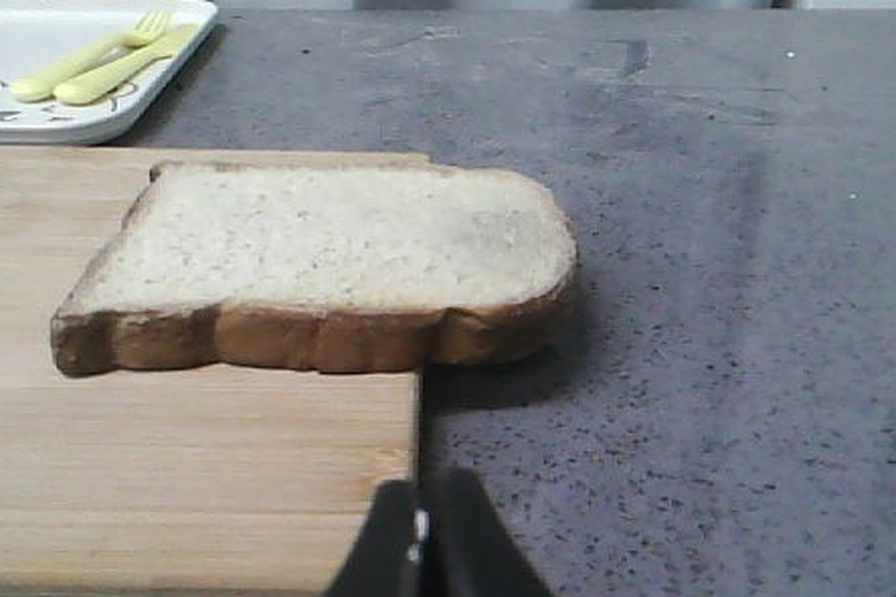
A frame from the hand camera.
* **the bread distance along gripper axis (inches):** 6.5
* **sideways offset of the bread from fingertips (inches):** left 1.2
